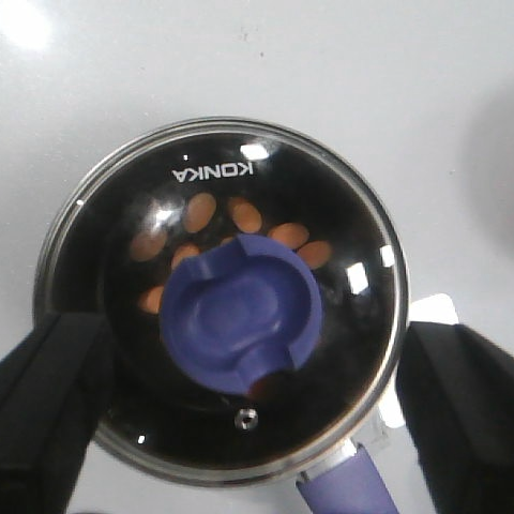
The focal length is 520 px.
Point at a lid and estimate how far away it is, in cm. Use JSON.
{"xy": [236, 254], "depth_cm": 19.4}
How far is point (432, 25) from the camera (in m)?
0.349
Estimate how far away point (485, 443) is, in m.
0.076
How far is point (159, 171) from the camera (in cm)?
23.6
